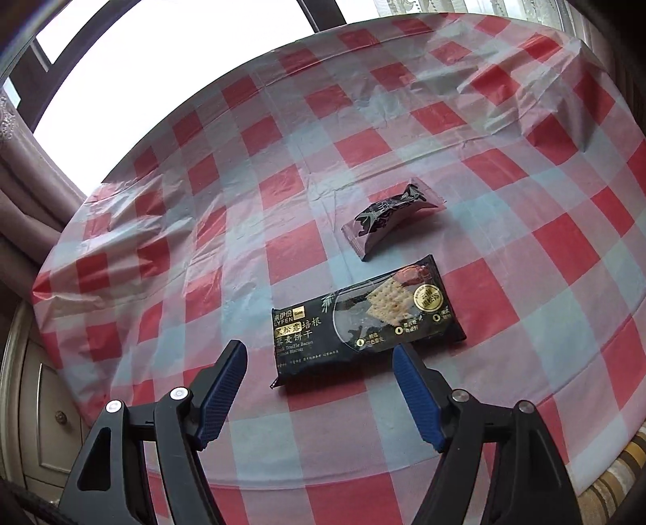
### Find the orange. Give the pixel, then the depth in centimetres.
Not visible.

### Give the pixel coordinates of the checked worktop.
<505, 283>

